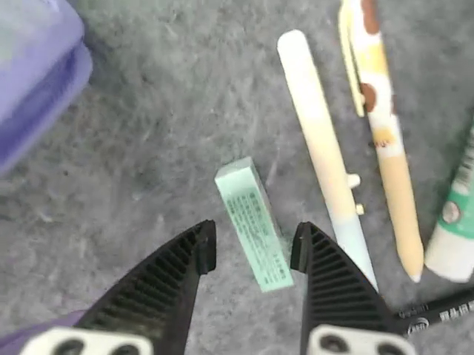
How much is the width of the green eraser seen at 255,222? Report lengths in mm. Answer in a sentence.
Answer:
From the image, the width of the green eraser seen at 255,222 is estimated at 16 mm.
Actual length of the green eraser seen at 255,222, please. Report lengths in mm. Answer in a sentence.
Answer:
The overall length of the green eraser seen at 255,222 works out to 60 mm.
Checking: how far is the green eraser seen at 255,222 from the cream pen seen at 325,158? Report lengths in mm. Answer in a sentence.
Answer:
The straight-line distance between the green eraser seen at 255,222 and the cream pen seen at 325,158 is 40 mm.
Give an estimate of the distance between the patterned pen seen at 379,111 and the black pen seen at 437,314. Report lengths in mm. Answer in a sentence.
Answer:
Going straight from the patterned pen seen at 379,111 to the black pen seen at 437,314 covers 109 mm.
